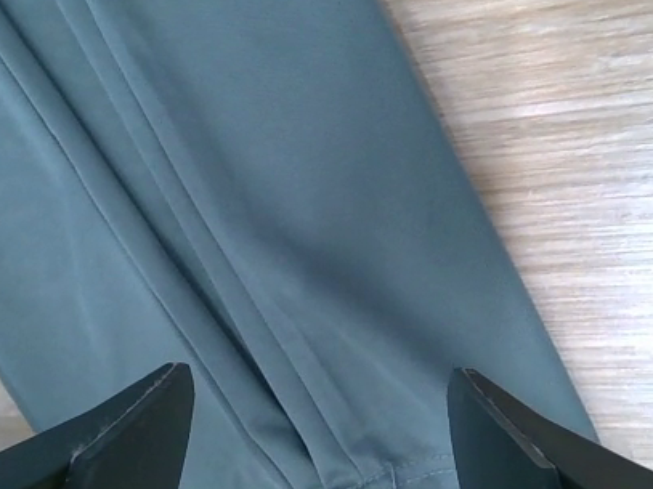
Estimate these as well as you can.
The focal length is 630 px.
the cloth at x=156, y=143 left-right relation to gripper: left
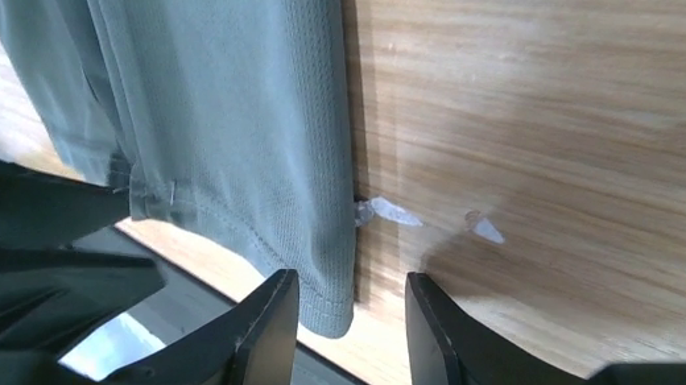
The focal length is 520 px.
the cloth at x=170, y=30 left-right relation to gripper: left
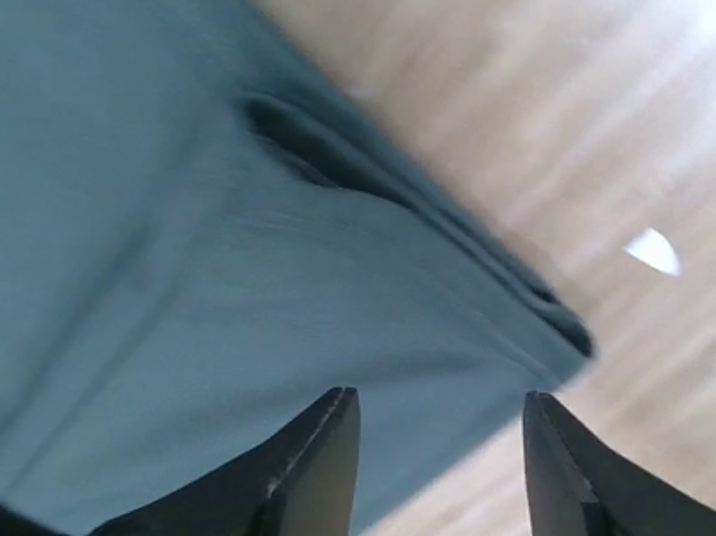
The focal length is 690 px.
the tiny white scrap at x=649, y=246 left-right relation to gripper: right
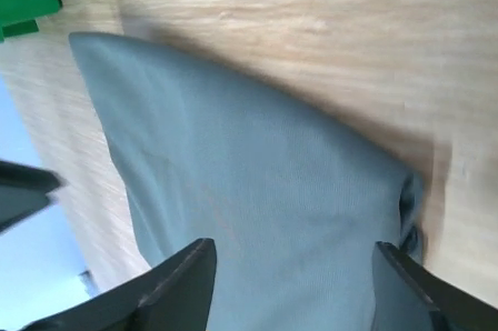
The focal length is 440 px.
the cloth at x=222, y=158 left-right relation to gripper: left
